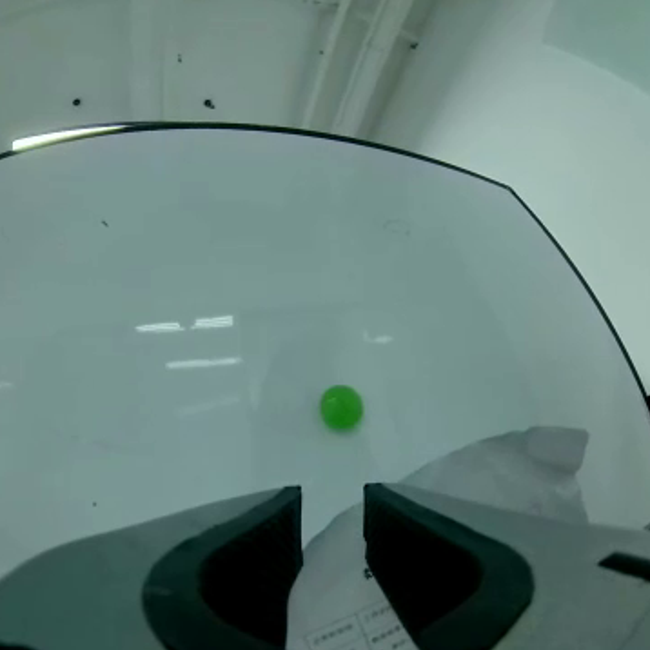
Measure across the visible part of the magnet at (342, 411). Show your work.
Real span ≈ 3.1 cm
Opposite edges: (342, 385), (342, 431)
Span in pixels = 431 − 385 = 46 px
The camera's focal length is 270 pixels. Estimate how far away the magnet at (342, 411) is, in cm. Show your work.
Distance from the camera = focal length × real span ÷ span in pixels = 270 × 3.1 ÷ 46 = 18.2 cm
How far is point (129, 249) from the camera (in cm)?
20.8
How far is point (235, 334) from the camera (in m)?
0.20
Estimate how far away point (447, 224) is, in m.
0.36
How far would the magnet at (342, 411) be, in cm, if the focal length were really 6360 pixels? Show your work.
Distance from the camera = focal length × real span ÷ span in pixels = 6360 × 3.1 ÷ 46 = 428.6 cm
